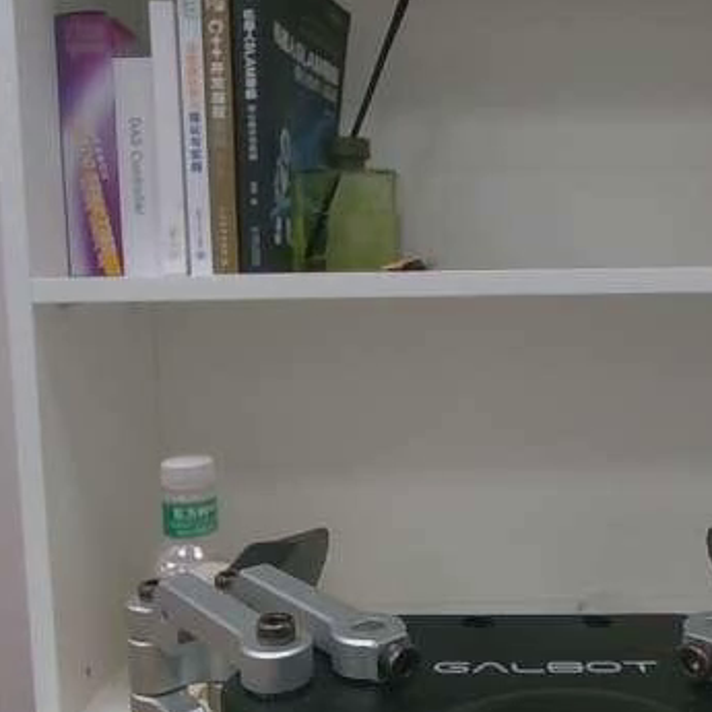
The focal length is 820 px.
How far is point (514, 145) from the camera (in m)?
0.812
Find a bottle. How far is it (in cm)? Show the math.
Pixel: (188, 479)
Edges: (163, 516), (217, 518)
Size in pixels = sqrt((217 - 163)^2 + (518 - 516)^2) = 54 px
Physical size ≈ 3.9 cm
Depth = focal length * physical size / size in pixels = 820 * 3.9 / 54 = 59.2 cm
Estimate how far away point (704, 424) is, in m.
0.844
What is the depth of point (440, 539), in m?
0.846
